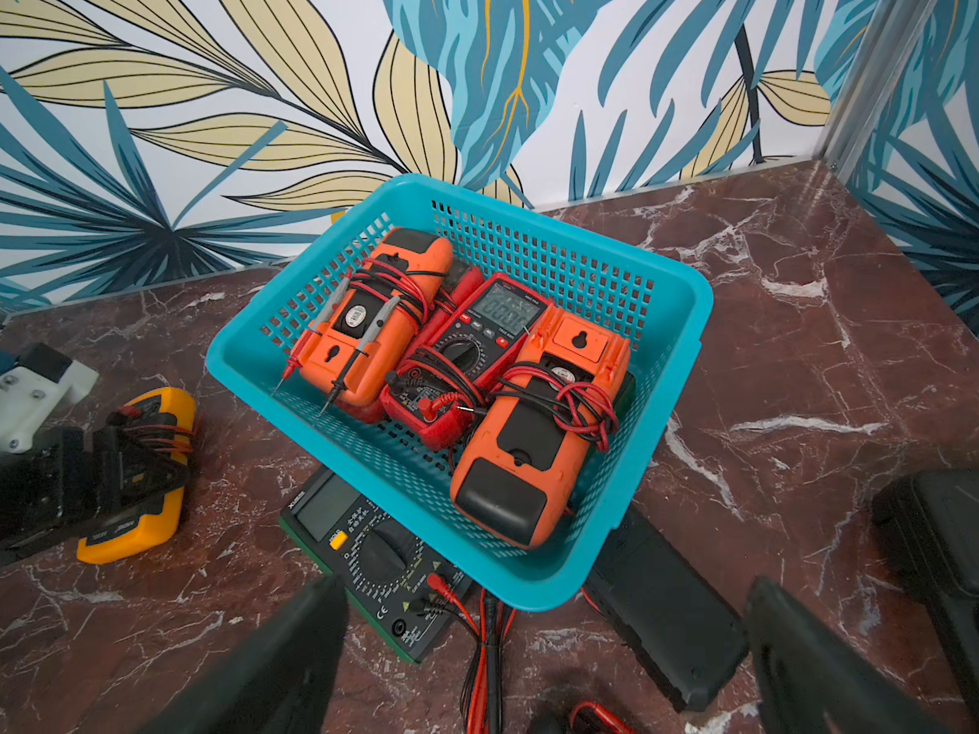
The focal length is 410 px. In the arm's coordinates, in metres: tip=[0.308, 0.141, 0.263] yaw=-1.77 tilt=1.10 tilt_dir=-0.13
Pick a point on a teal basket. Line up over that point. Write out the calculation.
Teal basket: pixel (679, 285)
Going straight down, the gripper lands at: (580, 658)
Offset right in the picture ≈ 0.096 m
Offset up in the picture ≈ 0.232 m
Picture right, in the arm's axes = (cos(yaw), sin(yaw)) = (cos(-1.77), sin(-1.77)) = (-0.198, -0.980)
Picture up, in the arm's axes = (-sin(yaw), cos(yaw)) = (0.980, -0.198)
Move = offset right × picture right + offset up × picture up = 0.096 × (-0.198, -0.980) + 0.232 × (0.980, -0.198) = (0.208, -0.140) m
Target = tip + move = (0.308, 0.141) + (0.208, -0.140) = (0.516, 0.001) m
Length of the move = √(0.208² + (-0.140)²) = 0.251 m
Already lined up (within 0.02 m)? 0.251 ≥ 0.02, so no
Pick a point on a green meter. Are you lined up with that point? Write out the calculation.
Green meter: pixel (374, 559)
Going straight down, the gripper lands at: (580, 658)
Offset right in the picture ≈ -0.155 m
Offset up in the picture ≈ 0.056 m
Picture right, in the arm's axes = (cos(yaw), sin(yaw)) = (cos(-1.77), sin(-1.77)) = (-0.198, -0.980)
Picture up, in the arm's axes = (-sin(yaw), cos(yaw)) = (0.980, -0.198)
Move = offset right × picture right + offset up × picture up = -0.155 × (-0.198, -0.980) + 0.056 × (0.980, -0.198) = (0.086, 0.141) m
Target = tip + move = (0.308, 0.141) + (0.086, 0.141) = (0.394, 0.282) m
Length of the move = √(0.086² + 0.141²) = 0.165 m
Lined up (within 0.02 m)? 0.165 ≥ 0.02, so no
